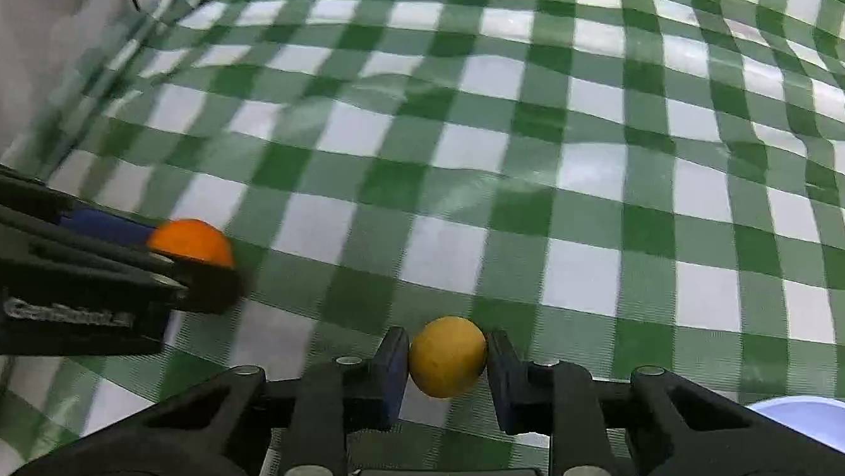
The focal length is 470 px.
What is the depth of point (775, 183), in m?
0.22
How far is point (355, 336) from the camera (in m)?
0.19
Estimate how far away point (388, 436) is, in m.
0.17
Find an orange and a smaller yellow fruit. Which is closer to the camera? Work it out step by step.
Orange: pixel (187, 238), depth: about 16.0 cm
Smaller yellow fruit: pixel (447, 352), depth: about 13.3 cm
Depths: 13.3 < 16.0
Closer: smaller yellow fruit
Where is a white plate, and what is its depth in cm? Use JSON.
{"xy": [816, 418], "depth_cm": 13.5}
